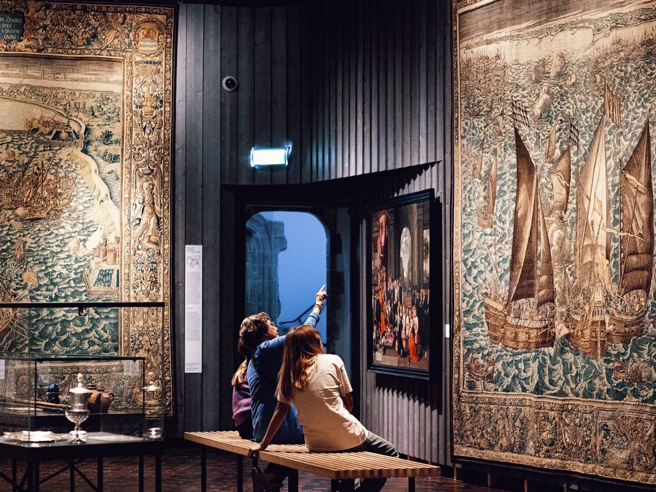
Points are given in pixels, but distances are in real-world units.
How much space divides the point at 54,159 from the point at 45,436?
20.5ft

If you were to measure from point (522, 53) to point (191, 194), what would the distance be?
4.70 m

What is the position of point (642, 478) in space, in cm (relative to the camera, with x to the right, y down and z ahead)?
(227, 167, 773)

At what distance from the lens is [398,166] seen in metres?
10.6

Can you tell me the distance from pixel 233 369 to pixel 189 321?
74 centimetres

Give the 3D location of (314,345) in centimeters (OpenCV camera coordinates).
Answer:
(-9, 65, 715)

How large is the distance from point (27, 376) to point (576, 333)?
415cm

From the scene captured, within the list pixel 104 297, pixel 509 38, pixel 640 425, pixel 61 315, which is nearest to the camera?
pixel 61 315

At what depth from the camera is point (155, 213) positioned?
485 inches

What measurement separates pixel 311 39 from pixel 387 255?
2.85 metres

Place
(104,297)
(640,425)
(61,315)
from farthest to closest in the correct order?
(104,297) > (640,425) > (61,315)

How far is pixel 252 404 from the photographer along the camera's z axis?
7.78 m

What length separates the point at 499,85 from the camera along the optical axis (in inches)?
364

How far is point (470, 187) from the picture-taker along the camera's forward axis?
9.53 m

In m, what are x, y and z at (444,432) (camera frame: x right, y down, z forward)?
(1.07, 1.70, 9.91)

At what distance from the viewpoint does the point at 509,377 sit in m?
9.02

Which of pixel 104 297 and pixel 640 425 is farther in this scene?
pixel 104 297

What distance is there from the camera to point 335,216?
1234 cm

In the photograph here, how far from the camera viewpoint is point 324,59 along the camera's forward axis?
39.3 feet

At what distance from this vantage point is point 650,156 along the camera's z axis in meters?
7.77

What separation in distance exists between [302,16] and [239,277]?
3.05m

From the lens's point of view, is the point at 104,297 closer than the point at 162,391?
No
